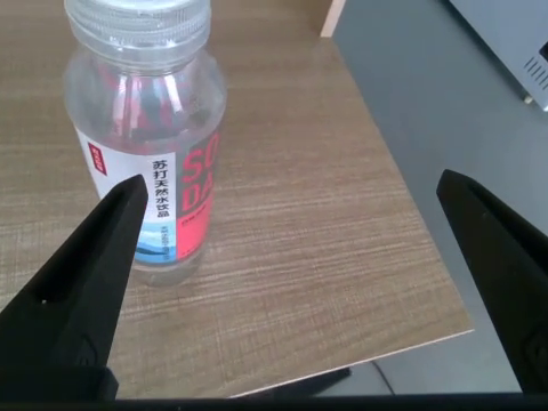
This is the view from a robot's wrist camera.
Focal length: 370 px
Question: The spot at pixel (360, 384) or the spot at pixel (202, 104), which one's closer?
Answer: The spot at pixel (202, 104)

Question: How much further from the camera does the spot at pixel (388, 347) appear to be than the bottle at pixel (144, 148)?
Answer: About 5.9 inches

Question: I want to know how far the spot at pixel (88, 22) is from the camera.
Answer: About 3.7 inches

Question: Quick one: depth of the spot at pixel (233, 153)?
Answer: About 12.6 inches

